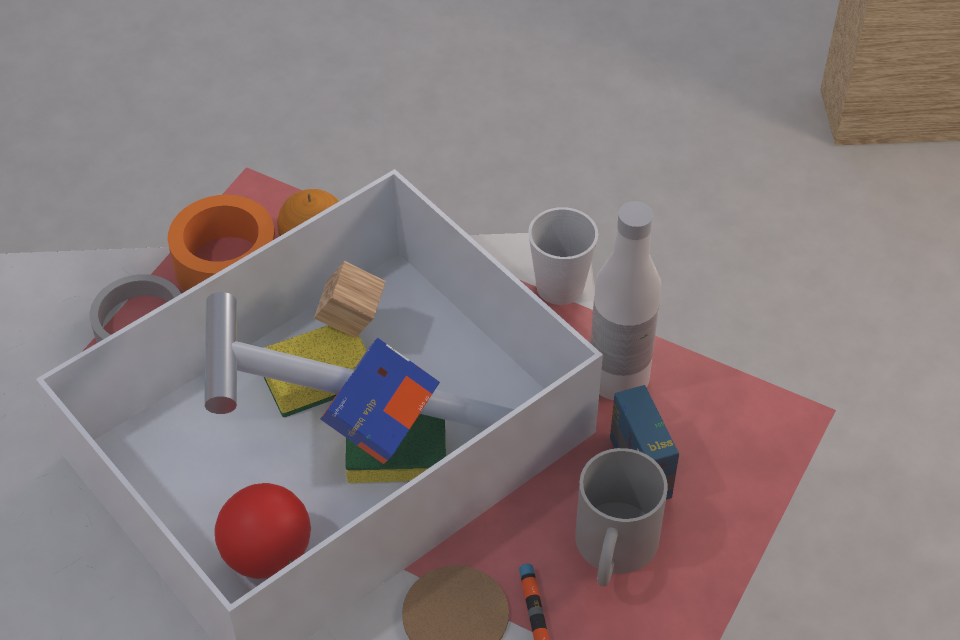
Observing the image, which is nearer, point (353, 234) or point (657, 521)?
point (657, 521)

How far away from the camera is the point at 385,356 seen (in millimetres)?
1443

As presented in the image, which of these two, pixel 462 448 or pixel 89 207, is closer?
pixel 462 448

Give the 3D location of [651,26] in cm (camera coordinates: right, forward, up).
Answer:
(32.8, 310.1, 56.1)

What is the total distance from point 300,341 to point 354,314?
0.067m

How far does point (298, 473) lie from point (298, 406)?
70mm

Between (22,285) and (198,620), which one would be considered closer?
(198,620)

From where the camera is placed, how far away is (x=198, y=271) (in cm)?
159.8

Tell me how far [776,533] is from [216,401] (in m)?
1.248

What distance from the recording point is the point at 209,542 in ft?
4.771

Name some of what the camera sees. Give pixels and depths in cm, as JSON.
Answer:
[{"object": "box", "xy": [380, 401], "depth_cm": 142.6}, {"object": "hammer", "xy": [300, 371], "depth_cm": 141.4}]

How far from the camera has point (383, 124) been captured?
293.3 centimetres

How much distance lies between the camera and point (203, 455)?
1.514 m

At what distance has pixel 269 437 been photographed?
1.526 meters

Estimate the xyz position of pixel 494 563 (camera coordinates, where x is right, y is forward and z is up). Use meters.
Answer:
(0.013, 1.443, -0.217)

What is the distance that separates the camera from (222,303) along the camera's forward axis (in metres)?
1.409

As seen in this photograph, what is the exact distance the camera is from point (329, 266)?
1605 mm

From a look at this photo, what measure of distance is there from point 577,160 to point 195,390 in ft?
4.694
